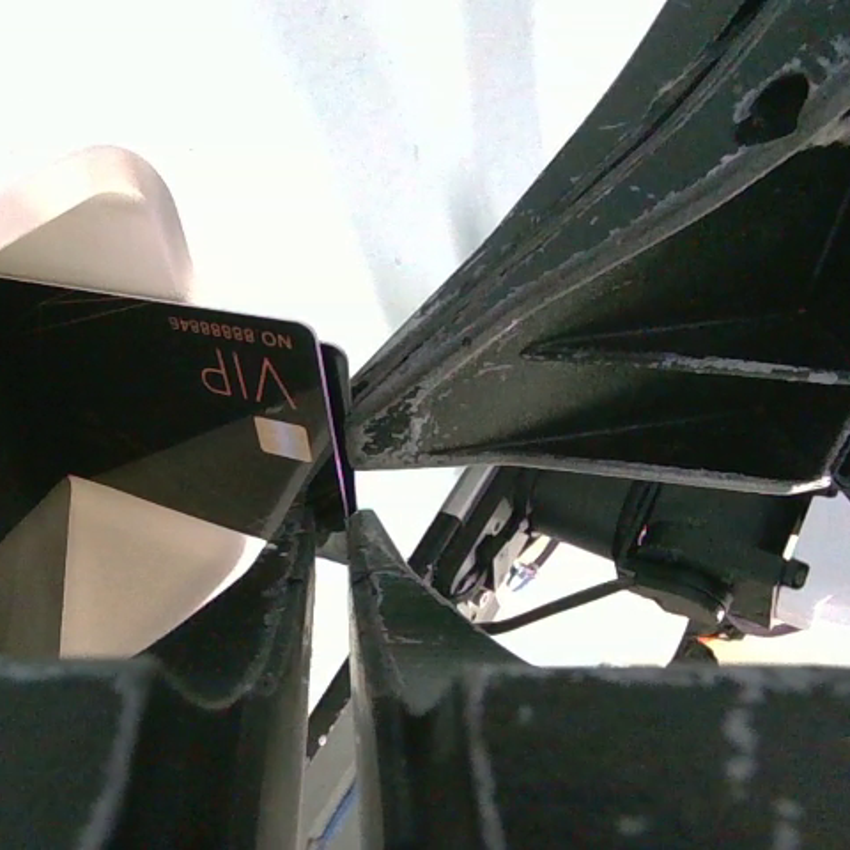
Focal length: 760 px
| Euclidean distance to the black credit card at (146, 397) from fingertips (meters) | 0.043 |
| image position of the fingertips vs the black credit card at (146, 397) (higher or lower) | lower |
